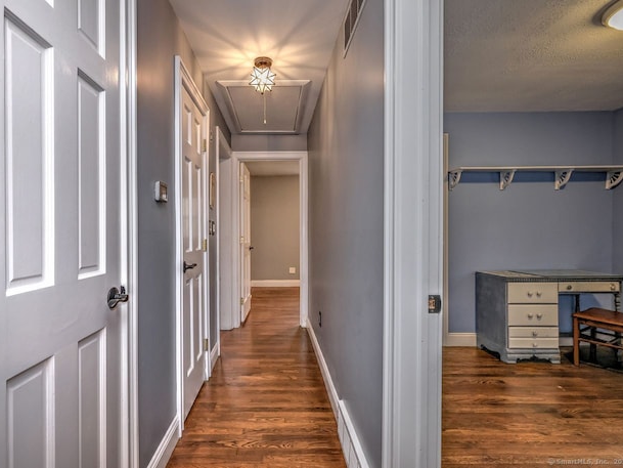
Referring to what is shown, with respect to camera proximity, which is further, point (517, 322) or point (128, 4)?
point (517, 322)

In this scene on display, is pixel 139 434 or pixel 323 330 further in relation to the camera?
pixel 323 330

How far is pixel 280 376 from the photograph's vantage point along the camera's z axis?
2604 mm

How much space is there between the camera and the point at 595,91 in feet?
9.56

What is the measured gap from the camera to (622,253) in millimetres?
3257

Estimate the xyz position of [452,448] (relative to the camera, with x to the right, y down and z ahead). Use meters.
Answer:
(0.74, 1.13, 1.78)

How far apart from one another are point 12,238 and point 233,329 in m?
3.34

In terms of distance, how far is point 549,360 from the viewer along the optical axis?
9.79 feet

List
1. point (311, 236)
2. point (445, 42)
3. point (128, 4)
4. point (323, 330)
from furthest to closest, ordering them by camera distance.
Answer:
point (311, 236), point (323, 330), point (445, 42), point (128, 4)

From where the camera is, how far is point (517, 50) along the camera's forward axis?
226 centimetres

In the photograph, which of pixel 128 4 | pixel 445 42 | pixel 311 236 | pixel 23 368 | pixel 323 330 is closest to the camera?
pixel 23 368

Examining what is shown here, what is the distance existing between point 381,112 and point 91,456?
1.48 metres

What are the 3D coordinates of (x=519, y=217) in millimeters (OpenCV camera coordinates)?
(2047, -162, 3349)

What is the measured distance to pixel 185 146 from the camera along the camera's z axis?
2.02 meters

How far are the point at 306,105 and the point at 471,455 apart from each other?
9.38 feet

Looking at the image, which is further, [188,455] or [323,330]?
[323,330]

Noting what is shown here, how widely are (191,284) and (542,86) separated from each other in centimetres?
317

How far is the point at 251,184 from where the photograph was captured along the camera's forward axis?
686 centimetres

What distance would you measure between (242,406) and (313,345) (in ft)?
3.83

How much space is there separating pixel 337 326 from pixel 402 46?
1608mm

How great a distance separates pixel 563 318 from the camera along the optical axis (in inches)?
132

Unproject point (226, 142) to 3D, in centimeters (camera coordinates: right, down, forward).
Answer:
(-88, -94, 346)

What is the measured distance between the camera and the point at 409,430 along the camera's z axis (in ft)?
3.43
